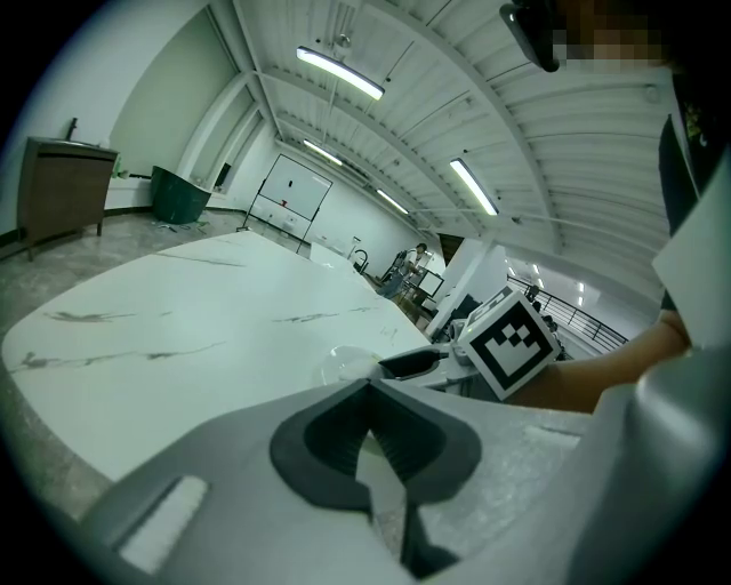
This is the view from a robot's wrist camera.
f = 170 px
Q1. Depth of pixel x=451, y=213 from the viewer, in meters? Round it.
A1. About 3.86 meters.

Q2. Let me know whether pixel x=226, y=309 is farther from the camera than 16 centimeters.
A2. Yes.

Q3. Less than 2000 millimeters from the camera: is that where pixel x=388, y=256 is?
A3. No.

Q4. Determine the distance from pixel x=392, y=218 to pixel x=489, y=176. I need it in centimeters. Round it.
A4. About 294 centimeters.

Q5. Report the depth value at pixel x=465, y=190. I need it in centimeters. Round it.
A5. About 280 centimeters.

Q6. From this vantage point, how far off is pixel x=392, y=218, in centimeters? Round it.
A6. About 472 centimeters.

